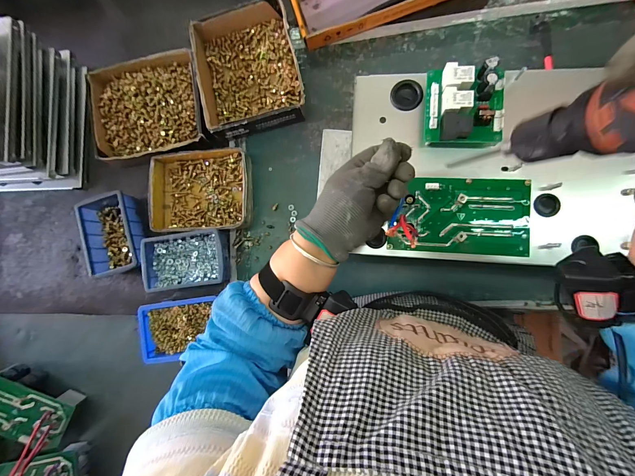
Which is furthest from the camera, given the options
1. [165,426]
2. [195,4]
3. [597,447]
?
[195,4]

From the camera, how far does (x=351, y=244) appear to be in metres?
0.302

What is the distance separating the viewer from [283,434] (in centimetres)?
17.8

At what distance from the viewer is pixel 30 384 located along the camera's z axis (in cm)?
53.0

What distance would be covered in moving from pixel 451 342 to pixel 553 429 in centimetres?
9.6

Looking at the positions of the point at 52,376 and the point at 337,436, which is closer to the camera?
the point at 337,436

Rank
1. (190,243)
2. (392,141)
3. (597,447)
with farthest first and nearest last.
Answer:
(190,243) → (392,141) → (597,447)

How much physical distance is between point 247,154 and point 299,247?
296 mm

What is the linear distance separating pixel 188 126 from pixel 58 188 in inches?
12.22

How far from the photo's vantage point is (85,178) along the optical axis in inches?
22.33

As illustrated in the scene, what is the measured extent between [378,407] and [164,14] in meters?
0.846

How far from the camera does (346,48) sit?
513mm

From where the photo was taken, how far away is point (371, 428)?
0.173 metres

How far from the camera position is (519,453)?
0.155 m

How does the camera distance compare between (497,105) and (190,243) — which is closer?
(497,105)

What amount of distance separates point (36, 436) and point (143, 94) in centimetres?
61.1

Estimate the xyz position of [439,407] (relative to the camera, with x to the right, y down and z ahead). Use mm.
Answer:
(78, 108, 179)

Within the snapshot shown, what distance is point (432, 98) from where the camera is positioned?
35.1cm

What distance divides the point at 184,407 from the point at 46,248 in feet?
1.854

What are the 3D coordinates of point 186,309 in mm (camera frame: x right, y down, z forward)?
(-221, 121, 475)

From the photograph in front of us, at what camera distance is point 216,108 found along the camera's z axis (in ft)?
1.732

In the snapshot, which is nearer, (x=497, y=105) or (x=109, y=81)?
(x=497, y=105)

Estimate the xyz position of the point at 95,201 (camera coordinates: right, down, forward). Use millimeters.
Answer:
(-417, -69, 530)
